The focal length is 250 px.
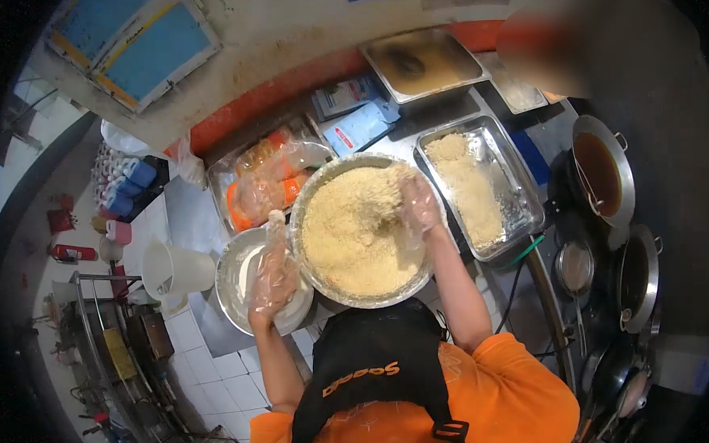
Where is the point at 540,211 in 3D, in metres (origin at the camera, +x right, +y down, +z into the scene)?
(0.548, -0.030, 0.574)

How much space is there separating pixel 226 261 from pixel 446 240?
53.3 centimetres

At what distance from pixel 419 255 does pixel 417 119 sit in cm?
41.5

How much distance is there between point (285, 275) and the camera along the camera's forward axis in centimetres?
37.6

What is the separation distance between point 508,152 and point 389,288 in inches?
21.30

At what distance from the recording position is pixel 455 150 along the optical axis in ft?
2.130

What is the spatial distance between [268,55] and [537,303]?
197.5 centimetres

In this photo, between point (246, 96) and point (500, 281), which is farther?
point (500, 281)

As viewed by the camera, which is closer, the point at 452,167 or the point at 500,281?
the point at 452,167

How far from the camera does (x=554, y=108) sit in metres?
0.832

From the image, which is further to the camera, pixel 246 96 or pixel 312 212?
pixel 246 96

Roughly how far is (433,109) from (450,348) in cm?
65.9

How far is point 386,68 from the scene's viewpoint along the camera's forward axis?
67.0 cm

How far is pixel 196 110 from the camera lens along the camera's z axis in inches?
21.37

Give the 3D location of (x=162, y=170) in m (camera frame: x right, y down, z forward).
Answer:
(-1.776, -0.469, 1.719)

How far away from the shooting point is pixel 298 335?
57.71 inches

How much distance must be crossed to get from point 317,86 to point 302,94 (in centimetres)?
5.3

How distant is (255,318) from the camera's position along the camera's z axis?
13.59 inches

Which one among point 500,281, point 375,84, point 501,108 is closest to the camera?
point 375,84

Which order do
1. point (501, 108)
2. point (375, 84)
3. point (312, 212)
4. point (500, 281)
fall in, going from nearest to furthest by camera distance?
point (312, 212) < point (375, 84) < point (501, 108) < point (500, 281)

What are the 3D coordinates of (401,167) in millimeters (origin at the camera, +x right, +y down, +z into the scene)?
(89, -103, 459)

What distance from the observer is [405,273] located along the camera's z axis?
1.801 feet

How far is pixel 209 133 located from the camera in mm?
668
